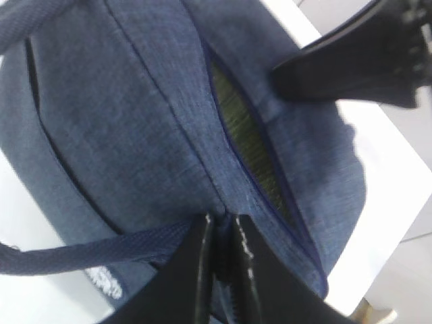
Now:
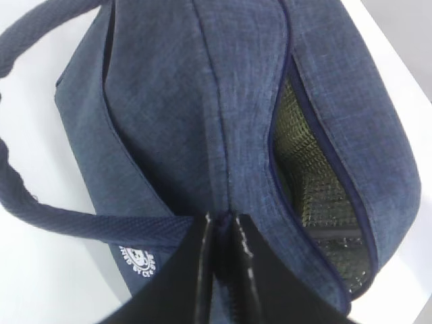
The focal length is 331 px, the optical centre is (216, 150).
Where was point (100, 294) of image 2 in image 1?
[80, 289]
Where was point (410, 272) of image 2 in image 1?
[360, 255]
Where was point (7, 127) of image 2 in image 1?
out of view
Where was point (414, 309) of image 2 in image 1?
[365, 288]
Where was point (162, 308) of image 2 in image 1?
on the gripper
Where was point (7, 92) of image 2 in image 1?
out of view
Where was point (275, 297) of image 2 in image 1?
on the gripper
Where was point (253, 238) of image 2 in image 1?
on the gripper
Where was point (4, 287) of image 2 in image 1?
out of view
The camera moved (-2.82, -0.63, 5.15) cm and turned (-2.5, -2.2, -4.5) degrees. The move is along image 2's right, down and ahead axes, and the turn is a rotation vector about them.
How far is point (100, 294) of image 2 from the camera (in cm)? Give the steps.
Same point in image 1: (80, 289)
Lens distortion: small
With the camera's turn undone = (80, 289) rotated by (2.5, 2.2, 4.5) degrees = (87, 260)
Disparity in y = 260 - 294 = -34 px
Pixels from centre = 260 - 150 = 110 px
Depth = (focal length * move down - pixels from centre * move ahead) / disparity = (331 * (-0.63) - 110 * 5.15) / (-34) = (-208.53 - 566.5) / (-34) = -775.03 / (-34) = 22.8 cm
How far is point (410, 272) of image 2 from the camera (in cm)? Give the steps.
Same point in image 1: (360, 255)
Lens distortion: small
With the camera's turn undone = (360, 255) rotated by (2.5, 2.2, 4.5) degrees = (365, 252)
Disparity in x = 365 - 410 = -45 px
Pixels from centre = 365 - 216 = 149 px
Depth = (focal length * move right - pixels from centre * move ahead) / disparity = (331 * (-2.82) - 149 * 5.15) / (-45) = (-933.42 - 767.35) / (-45) = -1700.77 / (-45) = 37.8 cm
